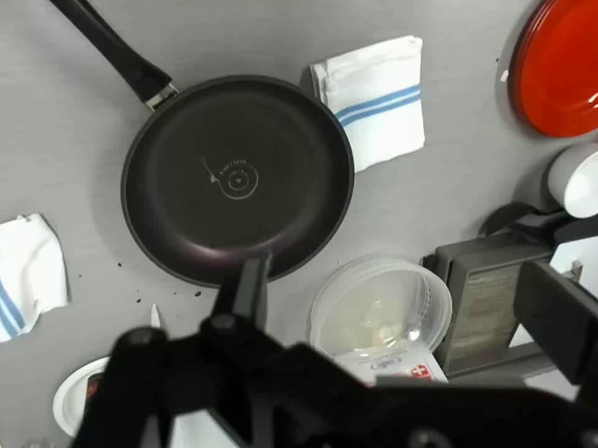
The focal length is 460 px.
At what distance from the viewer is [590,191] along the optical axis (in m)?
0.75

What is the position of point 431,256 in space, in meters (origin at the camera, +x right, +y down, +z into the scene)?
(0.238, 0.059, 0.817)

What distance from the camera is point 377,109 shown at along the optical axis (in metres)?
0.63

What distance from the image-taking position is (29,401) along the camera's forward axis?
2.504 ft

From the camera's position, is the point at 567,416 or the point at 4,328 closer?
the point at 567,416

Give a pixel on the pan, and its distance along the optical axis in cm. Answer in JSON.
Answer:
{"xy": [242, 181], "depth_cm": 64.9}

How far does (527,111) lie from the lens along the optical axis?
682 mm

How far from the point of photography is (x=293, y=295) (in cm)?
78.8

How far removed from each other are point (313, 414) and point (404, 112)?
0.61 metres

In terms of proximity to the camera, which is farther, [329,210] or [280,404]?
[329,210]

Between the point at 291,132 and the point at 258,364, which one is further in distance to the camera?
the point at 291,132

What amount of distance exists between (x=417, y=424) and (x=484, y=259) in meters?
0.74

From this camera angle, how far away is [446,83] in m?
0.66

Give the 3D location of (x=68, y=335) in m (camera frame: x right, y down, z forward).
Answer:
(-0.357, 0.174, 0.714)

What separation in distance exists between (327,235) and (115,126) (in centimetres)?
31.3

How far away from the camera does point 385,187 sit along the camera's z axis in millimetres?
724

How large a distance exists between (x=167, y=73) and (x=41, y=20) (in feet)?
0.45

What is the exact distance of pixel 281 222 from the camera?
2.272ft
